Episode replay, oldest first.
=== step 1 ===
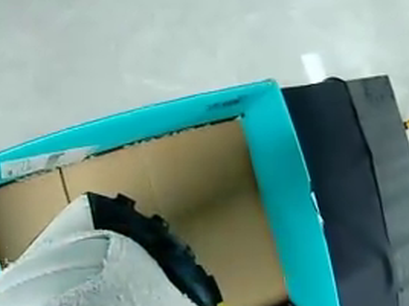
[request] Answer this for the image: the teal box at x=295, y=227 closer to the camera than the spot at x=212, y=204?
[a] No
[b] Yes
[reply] b
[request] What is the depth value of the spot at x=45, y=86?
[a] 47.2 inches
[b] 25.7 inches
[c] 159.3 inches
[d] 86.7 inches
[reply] a
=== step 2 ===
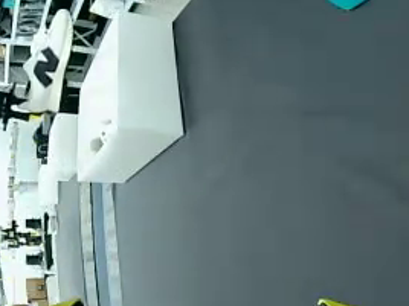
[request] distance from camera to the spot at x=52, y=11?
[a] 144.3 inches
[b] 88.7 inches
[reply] a
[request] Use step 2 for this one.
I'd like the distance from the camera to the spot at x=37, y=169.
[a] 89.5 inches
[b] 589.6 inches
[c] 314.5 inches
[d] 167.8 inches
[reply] d
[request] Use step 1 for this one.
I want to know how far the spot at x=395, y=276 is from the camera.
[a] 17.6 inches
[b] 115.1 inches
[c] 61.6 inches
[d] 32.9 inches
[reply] a
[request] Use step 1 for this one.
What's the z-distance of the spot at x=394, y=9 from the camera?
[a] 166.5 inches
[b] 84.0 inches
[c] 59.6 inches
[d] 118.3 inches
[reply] c
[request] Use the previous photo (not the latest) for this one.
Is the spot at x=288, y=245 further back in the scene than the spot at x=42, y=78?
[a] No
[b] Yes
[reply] a
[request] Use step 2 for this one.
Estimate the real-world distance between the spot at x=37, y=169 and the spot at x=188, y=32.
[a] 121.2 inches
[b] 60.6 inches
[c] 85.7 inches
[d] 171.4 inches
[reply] d
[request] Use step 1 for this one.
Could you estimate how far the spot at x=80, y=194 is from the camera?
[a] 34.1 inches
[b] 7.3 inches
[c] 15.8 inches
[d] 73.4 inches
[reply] c
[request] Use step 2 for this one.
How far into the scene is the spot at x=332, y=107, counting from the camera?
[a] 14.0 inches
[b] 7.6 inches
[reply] a
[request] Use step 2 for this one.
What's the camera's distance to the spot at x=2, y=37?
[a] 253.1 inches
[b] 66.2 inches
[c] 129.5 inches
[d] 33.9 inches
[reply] c
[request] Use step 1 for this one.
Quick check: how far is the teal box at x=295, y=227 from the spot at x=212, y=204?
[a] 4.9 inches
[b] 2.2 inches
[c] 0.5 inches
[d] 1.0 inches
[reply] a
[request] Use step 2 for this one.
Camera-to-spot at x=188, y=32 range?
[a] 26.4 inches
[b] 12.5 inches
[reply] a
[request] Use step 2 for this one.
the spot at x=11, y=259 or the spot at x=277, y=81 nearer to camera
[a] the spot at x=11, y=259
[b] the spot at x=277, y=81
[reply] b
